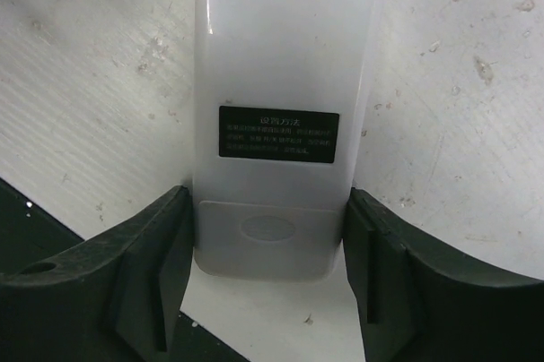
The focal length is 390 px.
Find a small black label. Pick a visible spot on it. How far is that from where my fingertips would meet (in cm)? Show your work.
Where the fingertips would meet: at (268, 194), depth ≈ 14.9 cm
Small black label: at (261, 133), depth ≈ 12.3 cm
Forward = object depth − fingertip depth = 12.3 − 14.9 = -2.6 cm
Right of the fingertips ≈ -0.2 cm
Down from the fingertips ≈ -2.2 cm
Total distance = √(forward² + right² + down²) = √((-2.6)² + (-0.2)² + (-2.2)²) = 3.4 cm
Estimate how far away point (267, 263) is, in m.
0.141
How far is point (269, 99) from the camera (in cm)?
11.8
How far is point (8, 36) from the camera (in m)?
0.129
